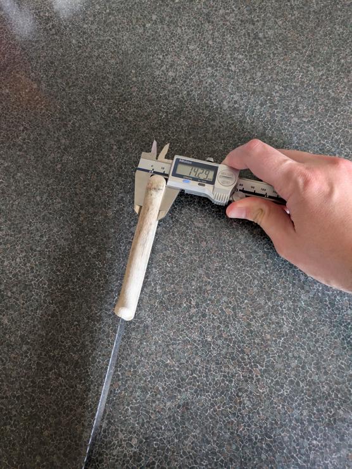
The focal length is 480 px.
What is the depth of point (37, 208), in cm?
50.8
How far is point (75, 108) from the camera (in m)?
0.530
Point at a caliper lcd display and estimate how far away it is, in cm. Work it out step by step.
Position in the image: (195, 171)
Edges: (173, 167), (216, 175)
Apparent span = sqrt((216 - 173)**2 + (175 - 167)**2) = 44 px
True span ~ 4.3 cm
Depth = focal length * true span / apparent span = 480 * 4.3 / 44 = 46.9 cm
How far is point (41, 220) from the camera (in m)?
0.504
